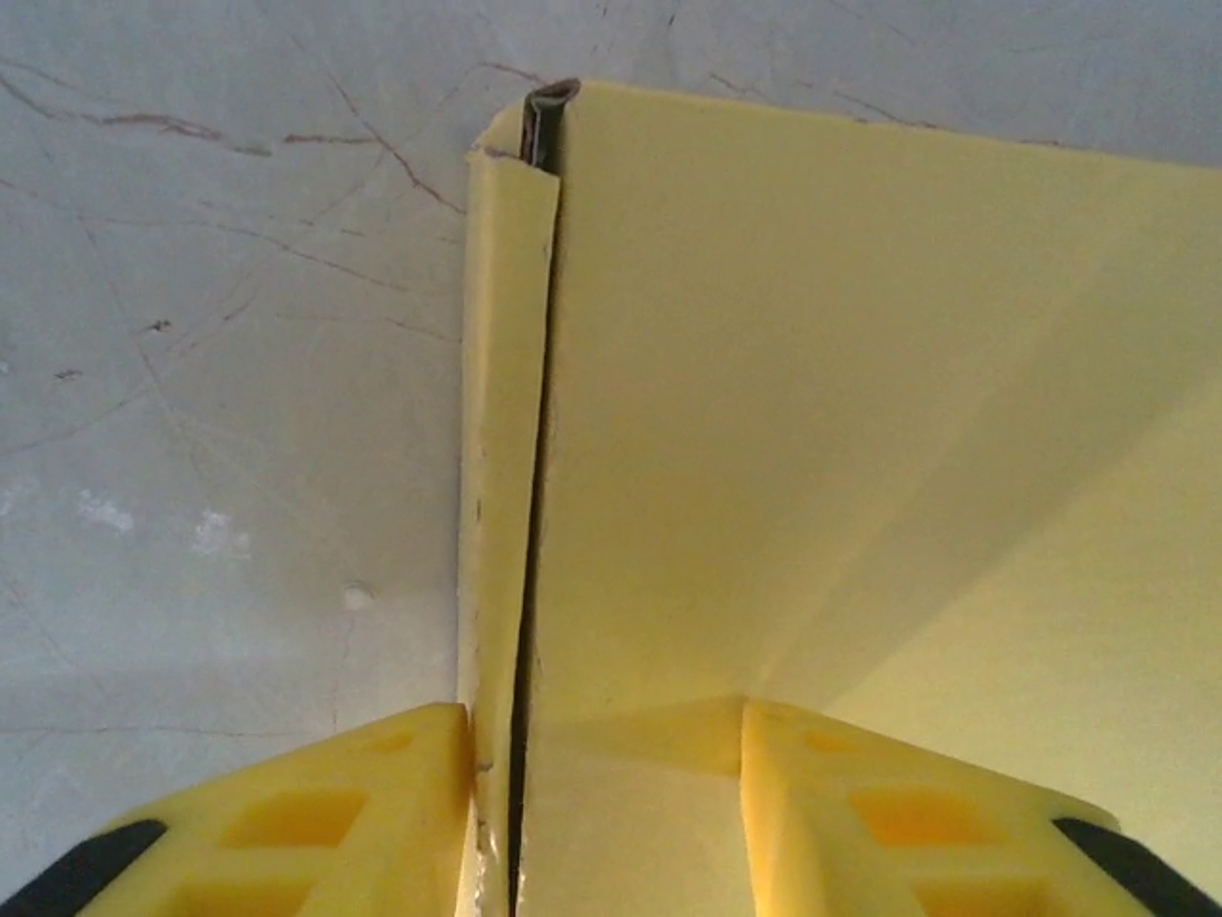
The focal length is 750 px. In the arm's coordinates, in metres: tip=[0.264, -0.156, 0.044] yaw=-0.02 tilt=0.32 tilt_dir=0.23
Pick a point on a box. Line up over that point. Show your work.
Box: at (821, 421)
Where the gripper would land: (590, 711)
Error right in the picture ~ 0.031 m
Error up in the picture ~ 0.037 m
Picture right, in the arm's axes = (cos(yaw), sin(yaw)) = (cos(-0.02), sin(-0.02)) = (1.000, -0.020)
Picture up, in the arm's axes = (-sin(yaw), cos(yaw)) = (0.020, 1.000)
Move = error right * picture right + error up * picture up = 0.031 * (1.000, -0.020) + 0.037 * (0.020, 1.000) = (0.032, 0.036) m
Goal = tip + move = (0.264, -0.156) + (0.032, 0.036) = (0.296, -0.120) m
Length of the move = sqrt(0.032**2 + 0.036**2) = 0.048 m
Lined up to begin with (within 0.02 m)? 0.048 >= 0.02, so no
